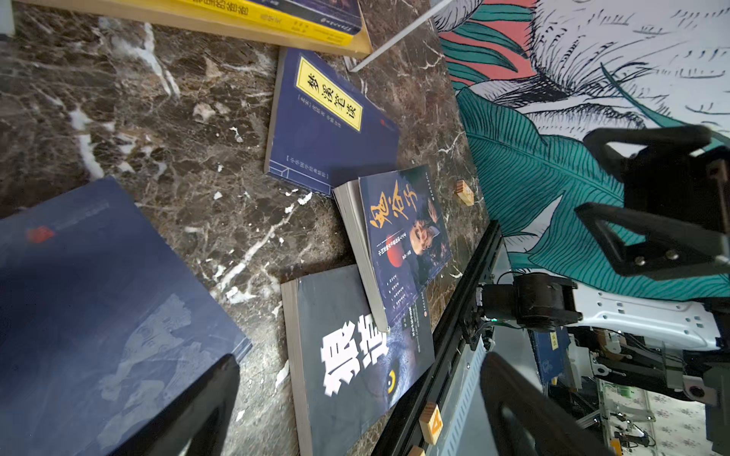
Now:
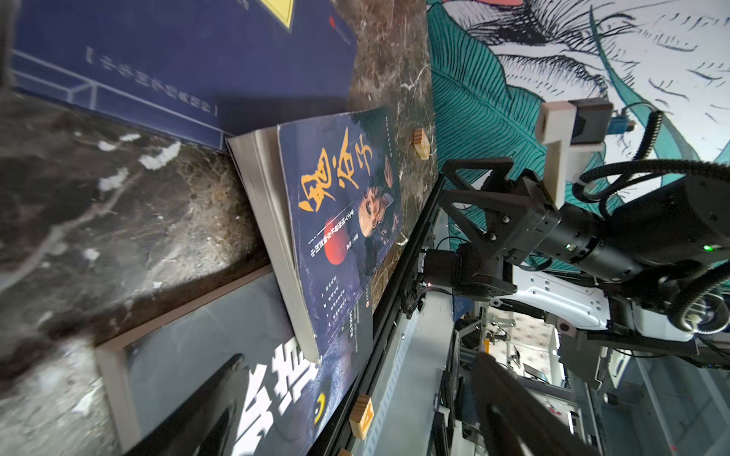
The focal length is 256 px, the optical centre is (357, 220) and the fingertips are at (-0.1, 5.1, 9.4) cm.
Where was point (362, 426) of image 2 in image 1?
[431, 428]
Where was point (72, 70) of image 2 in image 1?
[282, 164]
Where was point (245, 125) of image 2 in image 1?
[340, 182]
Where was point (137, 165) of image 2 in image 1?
[297, 202]
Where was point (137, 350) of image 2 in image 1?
[301, 284]
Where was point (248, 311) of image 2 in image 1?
[344, 285]
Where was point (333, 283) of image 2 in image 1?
[394, 279]
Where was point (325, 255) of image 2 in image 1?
[388, 258]
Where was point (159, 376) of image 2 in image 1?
[308, 302]
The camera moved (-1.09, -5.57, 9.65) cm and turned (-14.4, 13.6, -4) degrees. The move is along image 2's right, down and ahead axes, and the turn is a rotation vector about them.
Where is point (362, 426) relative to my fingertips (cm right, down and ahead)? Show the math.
In image 1: (431, 428)
Lens distortion: small
Corrected for the turn = (431, 428) rotated by (14.4, -13.6, 4) degrees = (352, 335)
Parallax in y = 335 - 426 = -91 px
Pixels from centre = 335 - 220 = 115 px
Depth = (focal length × move down - pixels from centre × move ahead) / parallax = (256 × (-5.57) - 115 × 9.65) / (-91) = (-1425.92 - 1109.75) / (-91) = -2535.67 / (-91) = 27.9 cm
Right of the camera ≈ 0.5 cm
Down from the camera ≈ 21.1 cm
Offset = (right, down, depth) - fingertips = (0.5, 21.1, 27.9) - (-0.1, 5.1, 9.4) = (0.6, 16.0, 18.5) cm
Between the fingers? no
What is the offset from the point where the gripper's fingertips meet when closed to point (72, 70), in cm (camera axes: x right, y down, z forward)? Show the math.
In image 1: (282, 164)
Lens distortion: small
Corrected for the turn = (282, 164) rotated by (14.4, -13.6, 4) degrees = (205, 71)
Parallax in x = 205 - 72 = 133 px
Pixels from centre = 205 - 357 = -152 px
Depth = (focal length × move right - pixels from centre × move ahead) / parallax = (256 × (-1.09) - (-152) × 9.65) / 133 = (-279.04 - (-1466.8)) / 133 = 1187.76 / 133 = 8.9 cm
Right of the camera ≈ -9.9 cm
Down from the camera ≈ -4.9 cm
Offset = (right, down, depth) - fingertips = (-9.9, -4.9, 8.9) - (-0.1, 5.1, 9.4) = (-9.8, -10.0, -0.5) cm
Between the fingers? no
